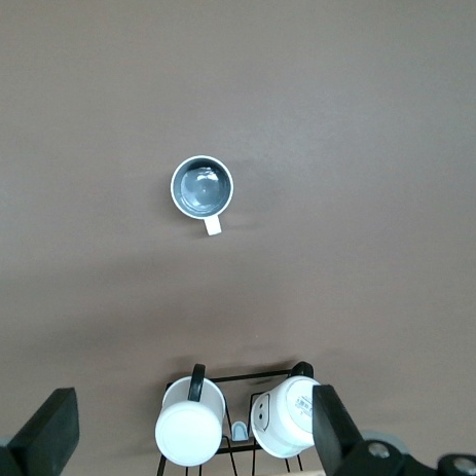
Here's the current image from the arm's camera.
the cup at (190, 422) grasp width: 8.0 centimeters
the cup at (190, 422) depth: 50.5 centimeters
